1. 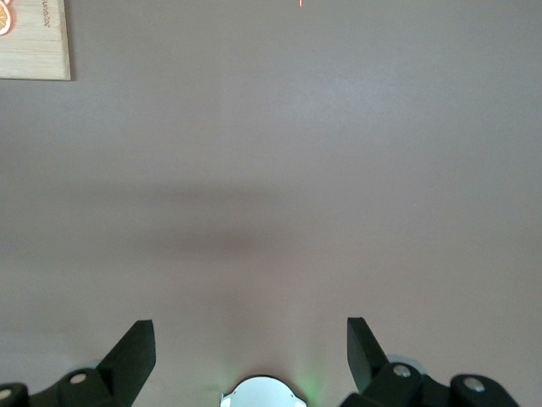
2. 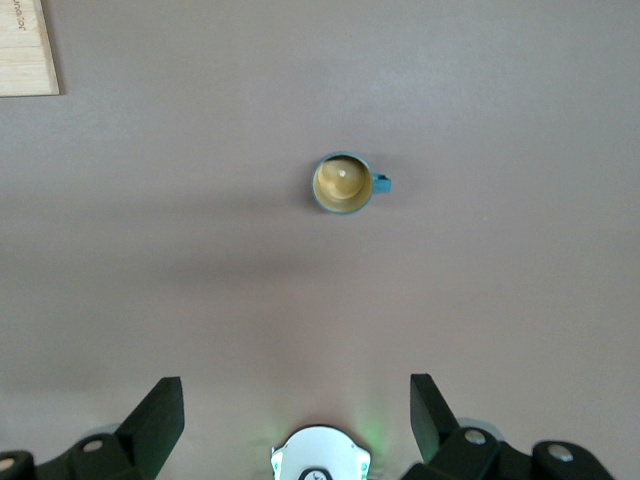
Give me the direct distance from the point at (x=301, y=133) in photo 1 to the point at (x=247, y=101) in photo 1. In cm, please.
11.3 cm

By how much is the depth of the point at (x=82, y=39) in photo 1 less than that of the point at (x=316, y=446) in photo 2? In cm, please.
11.6 cm

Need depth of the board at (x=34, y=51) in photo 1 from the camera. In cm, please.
57.6 cm

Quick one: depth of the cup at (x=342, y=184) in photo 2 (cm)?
59.4 cm

